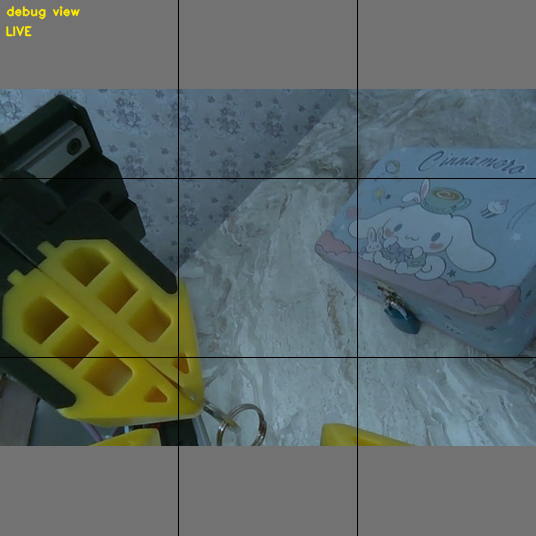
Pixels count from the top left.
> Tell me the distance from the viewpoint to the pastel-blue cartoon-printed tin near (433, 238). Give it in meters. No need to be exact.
0.27 m
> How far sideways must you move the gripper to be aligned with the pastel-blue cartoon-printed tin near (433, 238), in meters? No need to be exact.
0.15 m to the right
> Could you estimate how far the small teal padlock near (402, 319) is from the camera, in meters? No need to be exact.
0.31 m
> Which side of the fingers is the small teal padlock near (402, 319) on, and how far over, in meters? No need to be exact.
0.14 m to the right
